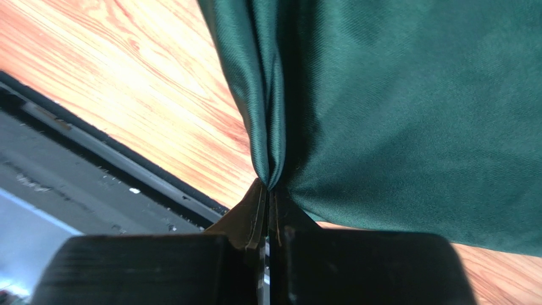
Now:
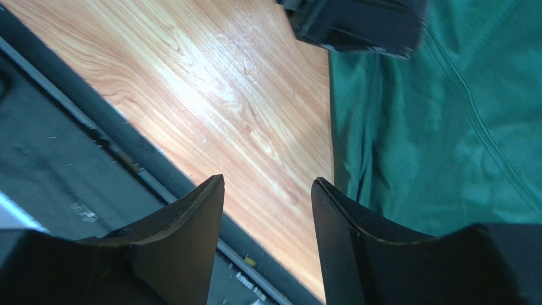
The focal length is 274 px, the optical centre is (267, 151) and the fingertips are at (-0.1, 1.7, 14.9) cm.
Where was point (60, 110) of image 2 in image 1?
out of view
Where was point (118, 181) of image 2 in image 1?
[44, 146]
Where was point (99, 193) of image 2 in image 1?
[35, 161]
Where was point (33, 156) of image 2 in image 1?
out of view
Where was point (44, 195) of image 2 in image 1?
out of view
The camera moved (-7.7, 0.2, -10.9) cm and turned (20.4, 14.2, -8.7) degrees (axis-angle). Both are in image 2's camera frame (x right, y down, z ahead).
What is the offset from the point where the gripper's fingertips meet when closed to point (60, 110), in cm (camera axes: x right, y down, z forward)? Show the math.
Match in image 1: out of view, so can't triangulate
Depth by eye ≈ 25.2 cm
Right of the camera ≈ -19.3 cm
Down from the camera ≈ -3.8 cm
Offset = (right, down, depth) − fingertips = (-19.3, -3.8, 25.2) − (-0.1, 1.7, 14.9) = (-19.2, -5.5, 10.3) cm
Would closing now pinch that exact spot? no
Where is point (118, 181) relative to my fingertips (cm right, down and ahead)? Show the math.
Match in image 1: (44, 146)
Lens distortion: small
Corrected for the turn = (44, 146) rotated by (-20.4, -14.2, 8.7) degrees = (-119, 208)
Parallax in x = -119 − 118 = -237 px
Pixels from centre = -119 − 267 = -386 px
Depth = (focal length × move right − pixels from centre × move ahead) / parallax = (274 × (-7.7) − (-386) × (-10.9)) / (-237) = (-2109.8 − 4207.4) / (-237) = -6317.2 / (-237) = 26.7 cm
Right of the camera ≈ -14.7 cm
Down from the camera ≈ 2.9 cm
Offset = (right, down, depth) − fingertips = (-14.7, 2.9, 26.7) − (-0.1, 1.7, 14.9) = (-14.6, 1.2, 11.8) cm
Would closing now pinch that exact spot? no
